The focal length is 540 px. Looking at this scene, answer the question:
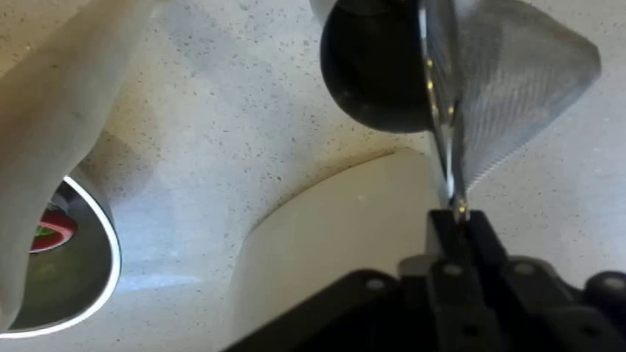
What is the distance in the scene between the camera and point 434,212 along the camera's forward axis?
0.163m

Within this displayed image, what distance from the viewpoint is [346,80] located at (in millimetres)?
243

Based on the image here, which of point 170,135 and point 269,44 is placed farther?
point 170,135

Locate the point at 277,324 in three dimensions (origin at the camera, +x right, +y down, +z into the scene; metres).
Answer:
(-0.007, 0.029, 0.106)

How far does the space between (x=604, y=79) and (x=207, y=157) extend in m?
0.329

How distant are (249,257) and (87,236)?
0.401 feet

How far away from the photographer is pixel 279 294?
35.2 cm

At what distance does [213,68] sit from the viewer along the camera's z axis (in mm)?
407

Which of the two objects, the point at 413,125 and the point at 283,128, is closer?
the point at 413,125

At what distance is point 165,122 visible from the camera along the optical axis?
0.430 metres

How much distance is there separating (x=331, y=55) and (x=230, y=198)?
0.860 feet

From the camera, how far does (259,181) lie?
18.37 inches

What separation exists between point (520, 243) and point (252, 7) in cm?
34.2

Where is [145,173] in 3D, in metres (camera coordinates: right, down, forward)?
(-0.136, -0.002, 0.457)

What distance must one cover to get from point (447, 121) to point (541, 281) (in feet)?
0.231

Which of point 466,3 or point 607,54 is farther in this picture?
point 607,54

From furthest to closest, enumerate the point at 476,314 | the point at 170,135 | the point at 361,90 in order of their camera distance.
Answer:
the point at 170,135 > the point at 361,90 > the point at 476,314

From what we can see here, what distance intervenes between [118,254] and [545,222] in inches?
15.13

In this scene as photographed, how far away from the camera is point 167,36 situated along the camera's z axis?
15.42 inches

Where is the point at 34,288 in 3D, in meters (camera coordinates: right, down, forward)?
(-0.226, 0.092, 0.458)

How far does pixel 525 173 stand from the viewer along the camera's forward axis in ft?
1.560

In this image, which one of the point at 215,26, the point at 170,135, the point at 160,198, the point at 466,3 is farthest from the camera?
the point at 160,198

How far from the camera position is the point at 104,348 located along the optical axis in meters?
0.582
